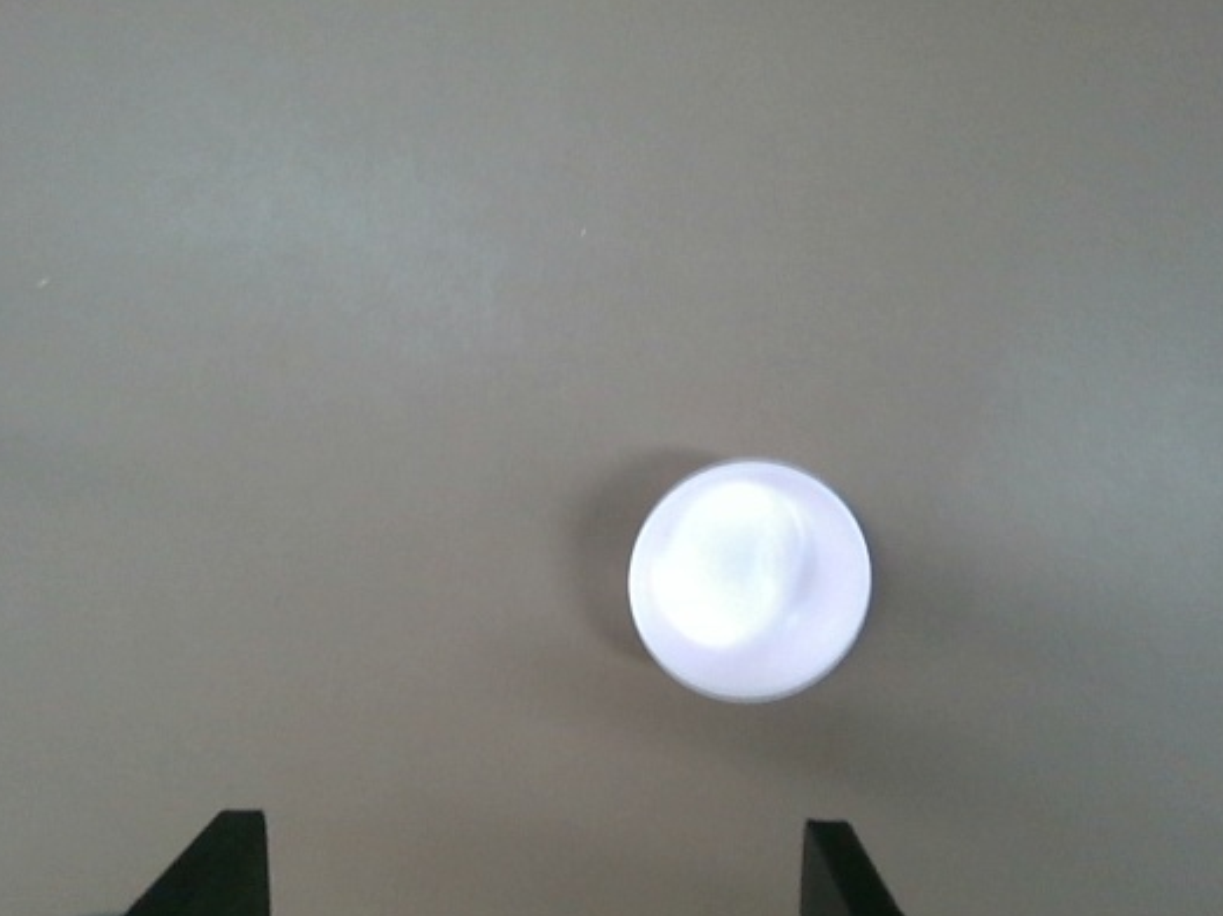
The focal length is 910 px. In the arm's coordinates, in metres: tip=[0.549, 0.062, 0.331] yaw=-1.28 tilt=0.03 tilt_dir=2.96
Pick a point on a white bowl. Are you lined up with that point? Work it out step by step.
White bowl: at (750, 575)
Where the gripper would land: (584, 569)
Error right in the picture ≈ 0.090 m
Error up in the picture ≈ -0.003 m
Picture right, in the arm's axes = (cos(yaw), sin(yaw)) = (cos(-1.28), sin(-1.28)) = (0.287, -0.958)
Picture up, in the arm's axes = (-sin(yaw), cos(yaw)) = (0.958, 0.287)
Move = error right · picture right + error up · picture up = 0.090 · (0.287, -0.958) + (-0.003) · (0.958, 0.287) = (0.023, -0.087) m
New position = tip + move = (0.549, 0.062) + (0.023, -0.087) = (0.572, -0.025) m
Length of the move = √(0.023² + (-0.087)²) = 0.090 m
Lined up (within 0.02 m)? 0.090 ≥ 0.02, so no
